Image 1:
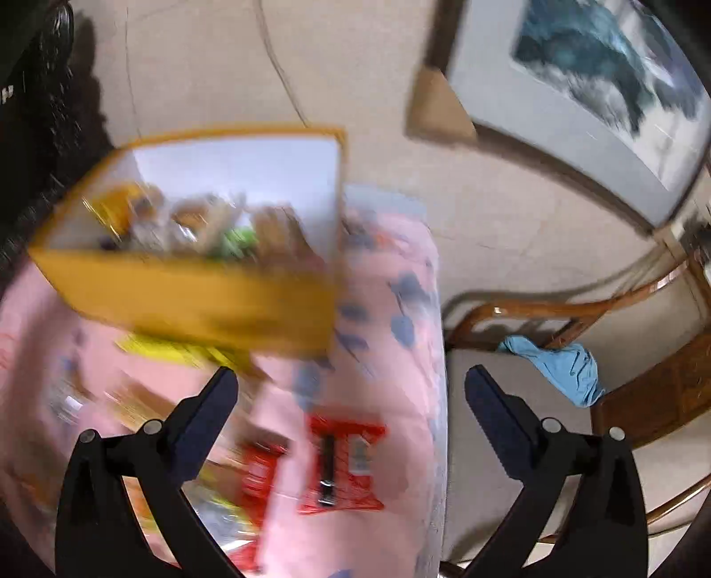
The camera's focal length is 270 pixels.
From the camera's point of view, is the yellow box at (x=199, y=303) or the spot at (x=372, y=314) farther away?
the spot at (x=372, y=314)
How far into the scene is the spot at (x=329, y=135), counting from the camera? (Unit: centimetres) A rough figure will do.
roughly 28 cm
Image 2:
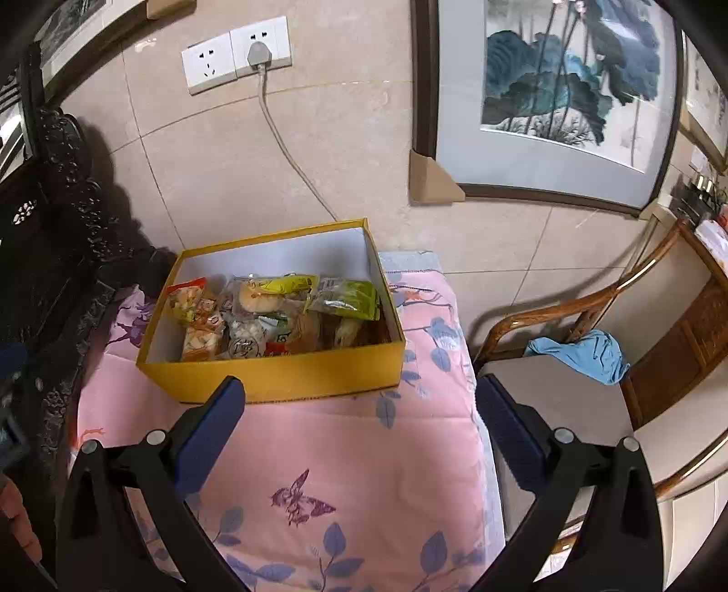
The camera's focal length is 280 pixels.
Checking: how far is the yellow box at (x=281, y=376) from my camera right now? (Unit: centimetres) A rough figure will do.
roughly 29 cm
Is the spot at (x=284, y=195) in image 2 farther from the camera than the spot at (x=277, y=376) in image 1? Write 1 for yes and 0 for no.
1
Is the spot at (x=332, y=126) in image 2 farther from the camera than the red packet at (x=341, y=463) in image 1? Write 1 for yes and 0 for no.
1
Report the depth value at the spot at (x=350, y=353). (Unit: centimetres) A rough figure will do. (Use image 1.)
roughly 25 cm
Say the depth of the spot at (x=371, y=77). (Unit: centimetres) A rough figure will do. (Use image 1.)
roughly 28 cm
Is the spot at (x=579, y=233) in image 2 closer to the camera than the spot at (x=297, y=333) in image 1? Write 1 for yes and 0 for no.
0
